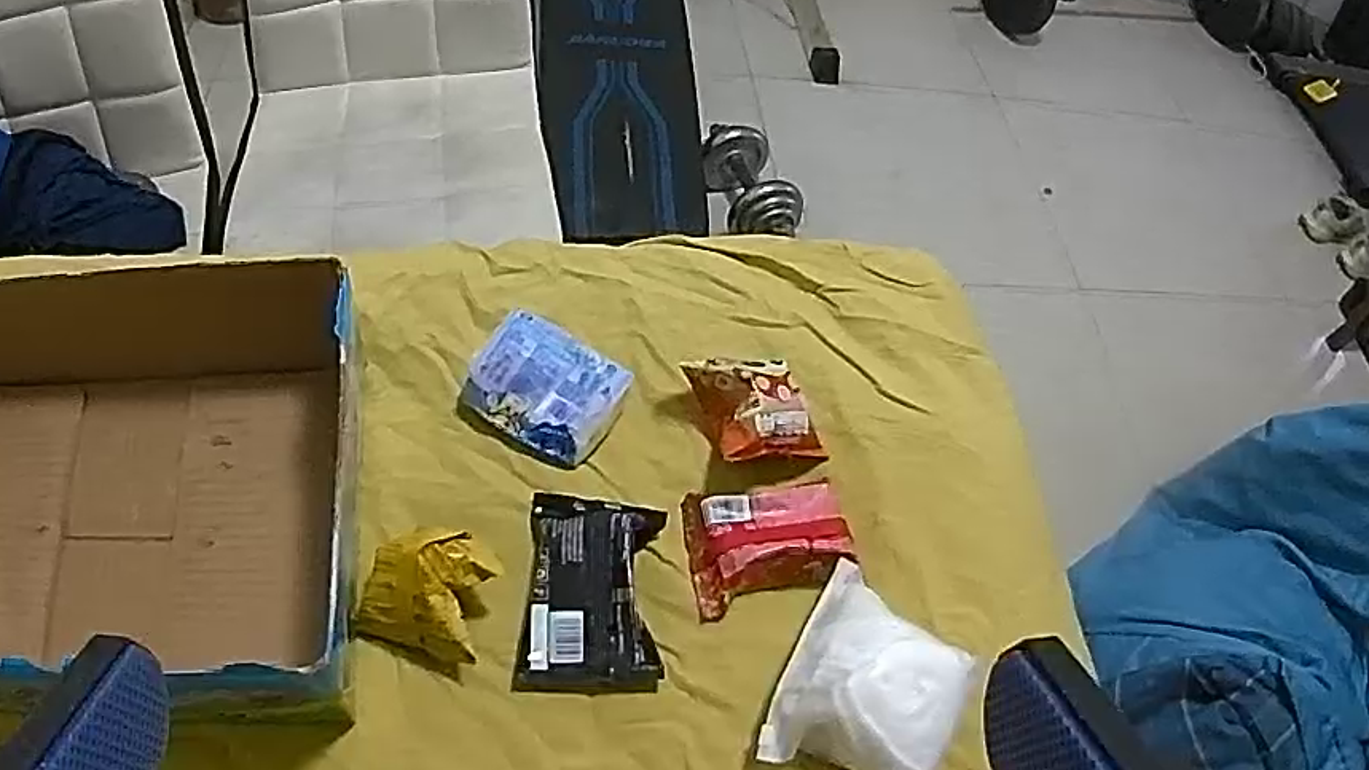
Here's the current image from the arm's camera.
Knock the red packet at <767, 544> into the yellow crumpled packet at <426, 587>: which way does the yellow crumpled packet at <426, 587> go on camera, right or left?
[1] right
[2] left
[2]
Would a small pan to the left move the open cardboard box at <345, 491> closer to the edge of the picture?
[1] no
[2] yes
[1]
